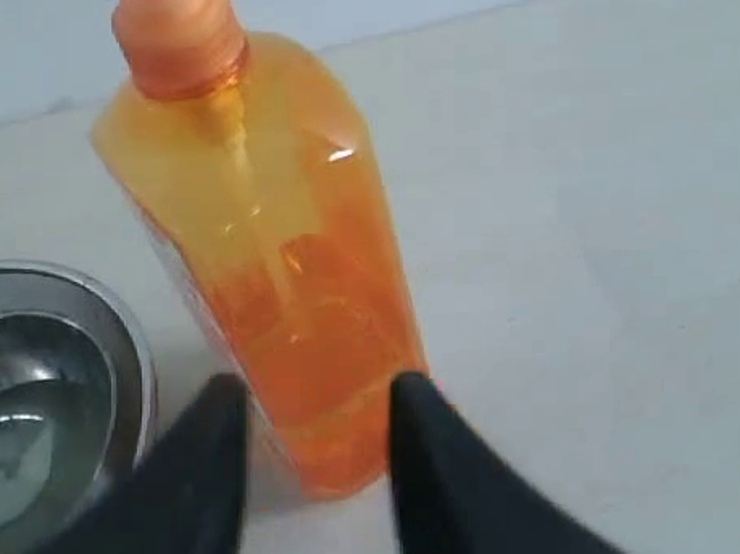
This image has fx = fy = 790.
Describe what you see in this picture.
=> An orange see-through bottle is on a pale surface beside a shiny metal bowl, with two dark, blurry gripper fingers at the bottom edge.
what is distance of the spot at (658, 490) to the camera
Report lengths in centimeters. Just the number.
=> 35.0
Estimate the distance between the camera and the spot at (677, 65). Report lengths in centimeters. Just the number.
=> 52.2
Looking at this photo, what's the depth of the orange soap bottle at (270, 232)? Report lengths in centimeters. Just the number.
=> 24.0
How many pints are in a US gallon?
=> There are 8 pints in a US gallon.
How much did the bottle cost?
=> The photo doesn't show what the bottle cost, so I can't tell.
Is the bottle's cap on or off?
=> It's on.
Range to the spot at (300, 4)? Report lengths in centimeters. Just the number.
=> 57.3
